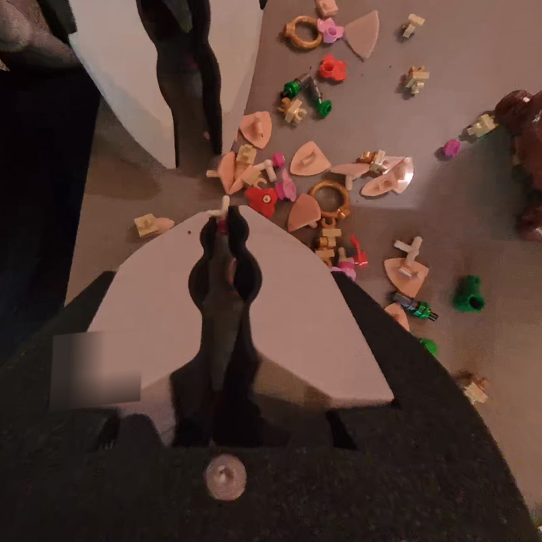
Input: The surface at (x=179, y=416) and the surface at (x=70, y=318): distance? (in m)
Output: 0.033 m
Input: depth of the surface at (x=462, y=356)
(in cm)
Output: 16.3 cm
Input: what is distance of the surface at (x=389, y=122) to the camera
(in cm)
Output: 17.3 cm
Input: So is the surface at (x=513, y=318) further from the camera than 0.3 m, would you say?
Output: no
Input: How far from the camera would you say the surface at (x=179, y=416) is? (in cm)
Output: 7.5 cm
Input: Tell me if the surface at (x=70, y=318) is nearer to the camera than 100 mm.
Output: yes
